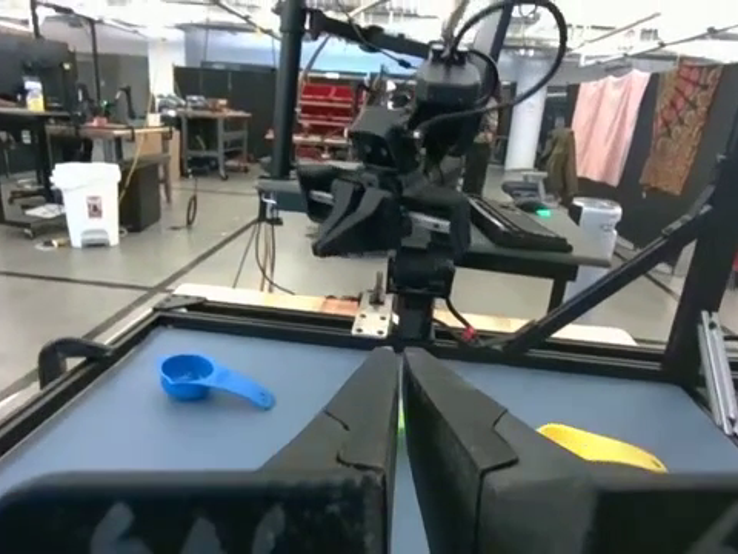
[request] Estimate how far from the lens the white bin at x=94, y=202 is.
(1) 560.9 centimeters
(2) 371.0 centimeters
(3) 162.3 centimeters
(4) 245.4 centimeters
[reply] 2
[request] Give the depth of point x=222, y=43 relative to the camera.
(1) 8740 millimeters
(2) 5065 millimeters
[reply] 2
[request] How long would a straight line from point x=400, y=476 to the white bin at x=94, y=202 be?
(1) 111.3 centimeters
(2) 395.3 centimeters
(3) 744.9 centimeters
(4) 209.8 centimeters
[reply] 2
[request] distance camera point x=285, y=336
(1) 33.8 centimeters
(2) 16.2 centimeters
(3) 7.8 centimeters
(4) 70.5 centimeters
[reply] 4
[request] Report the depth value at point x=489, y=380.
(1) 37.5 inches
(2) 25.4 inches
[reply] 2
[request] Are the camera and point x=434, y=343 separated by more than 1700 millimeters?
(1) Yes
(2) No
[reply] 2
